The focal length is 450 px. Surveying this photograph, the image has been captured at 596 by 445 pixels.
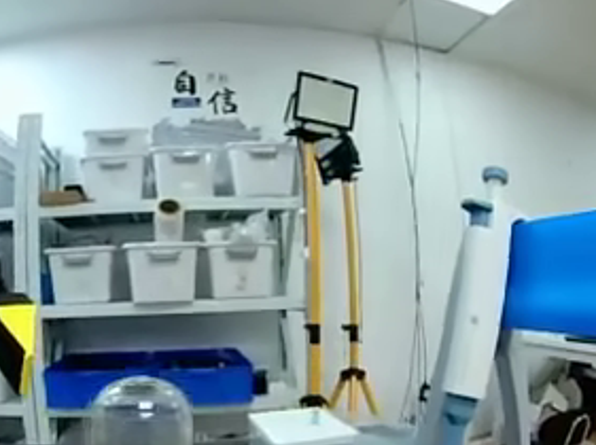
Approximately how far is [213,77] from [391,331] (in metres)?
1.766

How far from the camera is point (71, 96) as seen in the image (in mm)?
2239

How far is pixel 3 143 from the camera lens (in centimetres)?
175.7

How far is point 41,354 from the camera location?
151.4cm

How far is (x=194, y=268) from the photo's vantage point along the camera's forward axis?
1.681 metres

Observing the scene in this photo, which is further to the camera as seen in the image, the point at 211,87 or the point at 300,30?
the point at 300,30

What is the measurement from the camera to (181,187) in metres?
1.840

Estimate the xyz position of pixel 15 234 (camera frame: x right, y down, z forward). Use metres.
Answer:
(-1.124, 0.011, 1.554)

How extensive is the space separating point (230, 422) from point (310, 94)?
1.567m

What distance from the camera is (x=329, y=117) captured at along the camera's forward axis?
5.965 ft

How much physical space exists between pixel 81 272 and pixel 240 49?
1.650 m

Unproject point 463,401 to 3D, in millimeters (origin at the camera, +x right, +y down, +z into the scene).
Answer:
(105, 98, 241)

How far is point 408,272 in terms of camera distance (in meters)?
2.619

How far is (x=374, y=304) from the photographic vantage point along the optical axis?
251.8 cm

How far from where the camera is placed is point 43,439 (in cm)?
144.3

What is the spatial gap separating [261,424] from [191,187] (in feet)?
4.797

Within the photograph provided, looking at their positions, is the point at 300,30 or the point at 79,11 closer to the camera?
the point at 79,11

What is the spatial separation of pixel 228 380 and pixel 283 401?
11.48 inches

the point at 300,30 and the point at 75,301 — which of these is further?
the point at 300,30

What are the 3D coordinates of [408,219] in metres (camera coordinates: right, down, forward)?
(0.674, -0.039, 2.679)

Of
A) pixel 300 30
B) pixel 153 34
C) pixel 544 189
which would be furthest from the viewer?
pixel 544 189

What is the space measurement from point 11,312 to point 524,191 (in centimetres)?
343.3

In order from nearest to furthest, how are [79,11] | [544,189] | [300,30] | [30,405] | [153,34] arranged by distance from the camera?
[30,405] < [79,11] < [153,34] < [300,30] < [544,189]
